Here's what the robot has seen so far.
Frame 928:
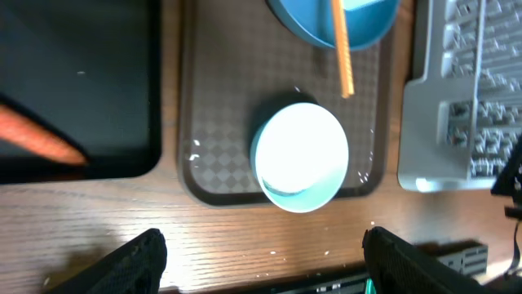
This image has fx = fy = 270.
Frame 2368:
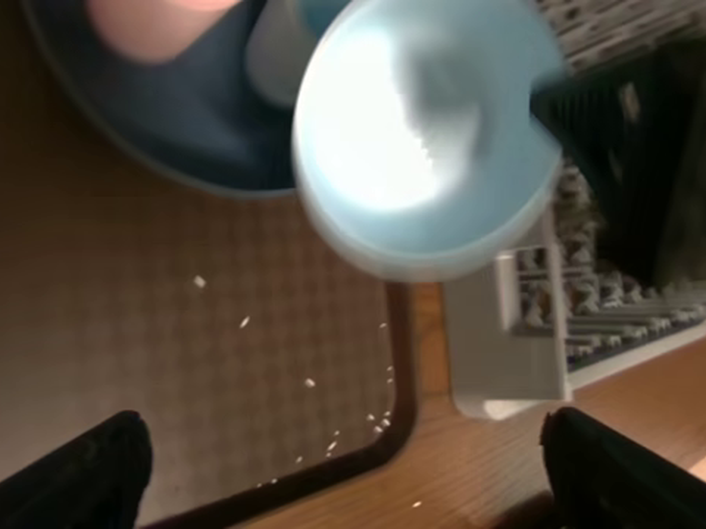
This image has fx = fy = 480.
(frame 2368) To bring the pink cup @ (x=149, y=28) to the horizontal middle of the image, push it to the right.
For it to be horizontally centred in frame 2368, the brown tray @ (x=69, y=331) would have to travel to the right.
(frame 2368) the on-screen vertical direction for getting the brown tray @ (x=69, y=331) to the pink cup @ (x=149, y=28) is up
